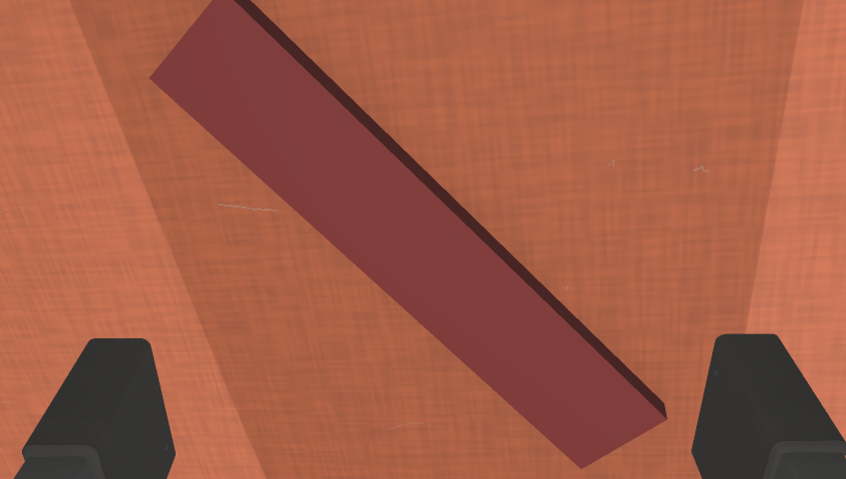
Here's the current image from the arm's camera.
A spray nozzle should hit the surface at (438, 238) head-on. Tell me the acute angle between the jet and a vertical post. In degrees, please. 0
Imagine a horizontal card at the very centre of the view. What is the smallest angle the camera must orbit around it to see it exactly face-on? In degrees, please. 30
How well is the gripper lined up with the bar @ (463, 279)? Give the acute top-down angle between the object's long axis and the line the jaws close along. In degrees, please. 45
